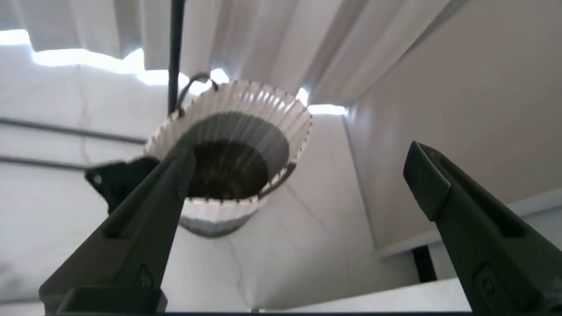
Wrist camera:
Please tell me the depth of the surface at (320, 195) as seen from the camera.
approx. 1.29 m
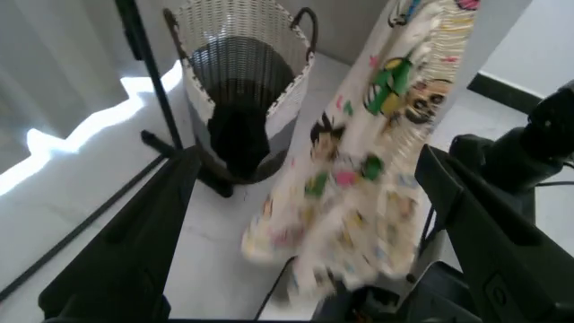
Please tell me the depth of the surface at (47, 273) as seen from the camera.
approx. 0.77 m
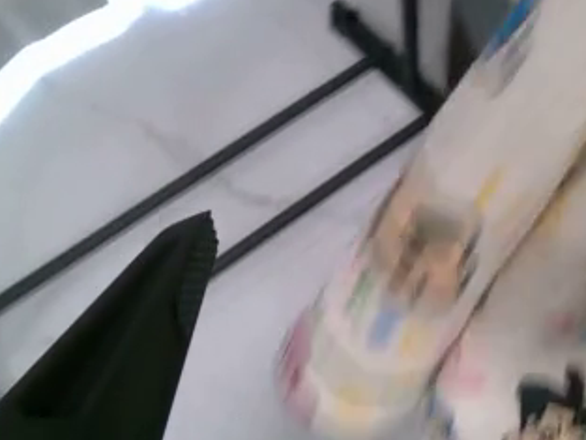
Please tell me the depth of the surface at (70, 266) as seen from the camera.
approx. 0.86 m
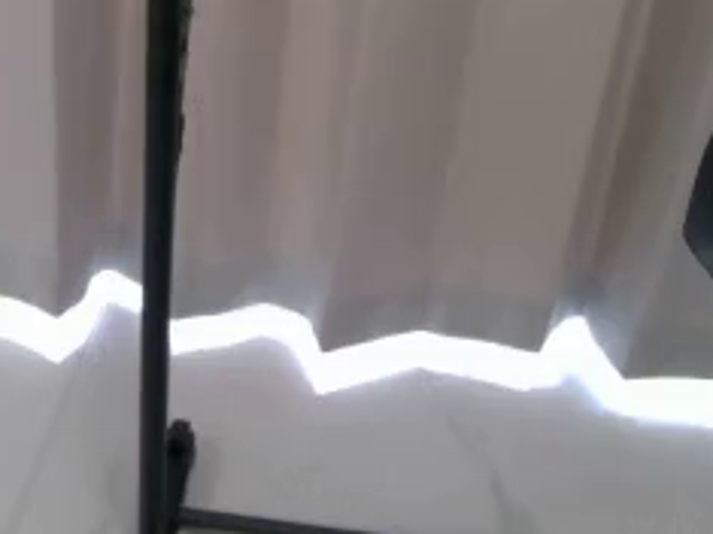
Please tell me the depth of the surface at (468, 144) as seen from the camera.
approx. 1.23 m
